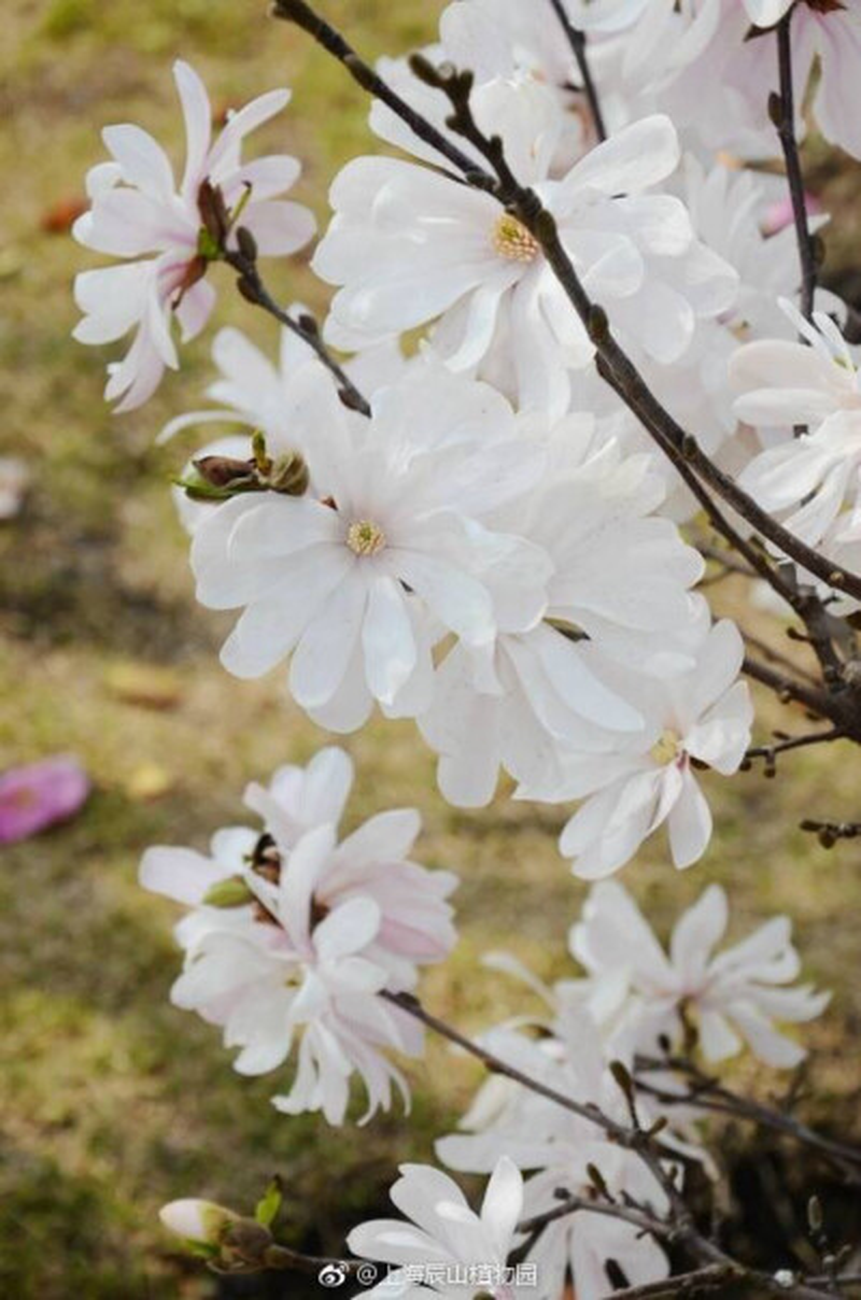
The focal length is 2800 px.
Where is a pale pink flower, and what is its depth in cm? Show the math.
Pixel: (173, 231)
Endpoints: (108, 399), (272, 93)
Size in pixels = √((272 - 108)² + (399 - 93)²) = 347 px
Real size ≈ 8.4 cm
Depth = focal length · real size / size in pixels = 2800 · 8.4 / 347 = 67.8 cm
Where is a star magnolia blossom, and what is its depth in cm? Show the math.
Pixel: (504, 265)
Endpoints: (315, 257), (711, 252)
Size in pixels = √((711 - 315)² + (257 - 252)²) = 396 px
Real size ≈ 8.8 cm
Depth = focal length · real size / size in pixels = 2800 · 8.8 / 396 = 62.2 cm
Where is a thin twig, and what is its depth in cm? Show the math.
Pixel: (795, 164)
Endpoints: (791, 7), (810, 319)
Size in pixels = √((810 - 791)² + (319 - 7)²) = 313 px
Real size ≈ 7.7 cm
Depth = focal length · real size / size in pixels = 2800 · 7.7 / 313 = 68.9 cm
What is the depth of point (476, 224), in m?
0.628
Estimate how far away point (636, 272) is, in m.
0.597
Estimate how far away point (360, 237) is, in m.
0.621
